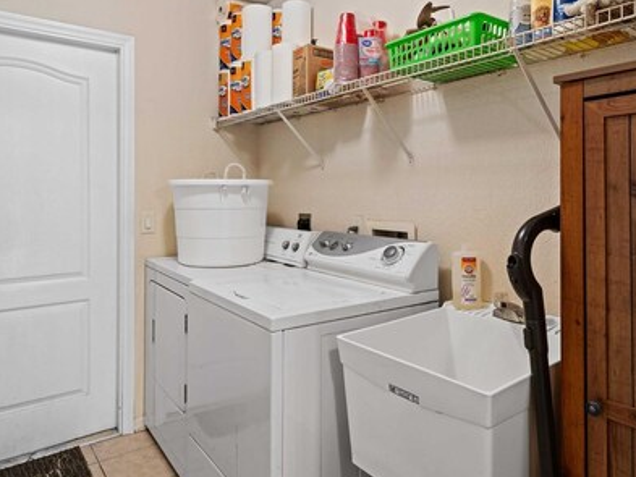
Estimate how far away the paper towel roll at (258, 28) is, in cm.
257.6
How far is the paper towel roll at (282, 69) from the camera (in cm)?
228.3
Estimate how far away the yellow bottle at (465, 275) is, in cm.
161.4
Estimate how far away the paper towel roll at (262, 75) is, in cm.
237.1
